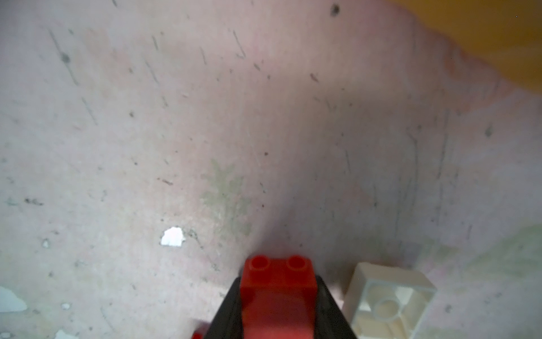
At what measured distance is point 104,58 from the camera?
2.74 inches

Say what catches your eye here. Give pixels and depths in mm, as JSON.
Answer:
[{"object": "red lego", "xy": [279, 279], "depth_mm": 78}]

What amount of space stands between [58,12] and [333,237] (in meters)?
0.132

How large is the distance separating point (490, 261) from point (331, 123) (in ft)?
0.340

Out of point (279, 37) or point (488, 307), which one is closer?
point (279, 37)

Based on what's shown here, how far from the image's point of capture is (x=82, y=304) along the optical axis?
101mm

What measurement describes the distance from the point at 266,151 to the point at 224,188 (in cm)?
2.4

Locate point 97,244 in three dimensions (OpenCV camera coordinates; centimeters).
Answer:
(-8.4, 3.1, 9.1)

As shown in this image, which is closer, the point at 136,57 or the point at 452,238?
the point at 136,57

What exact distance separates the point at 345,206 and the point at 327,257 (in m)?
0.026

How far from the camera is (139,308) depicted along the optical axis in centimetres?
10.2

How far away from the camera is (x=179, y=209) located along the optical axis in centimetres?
8.6

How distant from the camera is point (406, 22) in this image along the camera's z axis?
0.218 ft

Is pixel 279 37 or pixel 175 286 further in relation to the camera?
pixel 175 286

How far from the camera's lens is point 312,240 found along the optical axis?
0.090 metres

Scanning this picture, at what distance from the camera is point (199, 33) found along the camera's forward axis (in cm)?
6.7

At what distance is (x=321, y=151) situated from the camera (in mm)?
79

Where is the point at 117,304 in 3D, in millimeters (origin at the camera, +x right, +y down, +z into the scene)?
(-82, 64, 101)
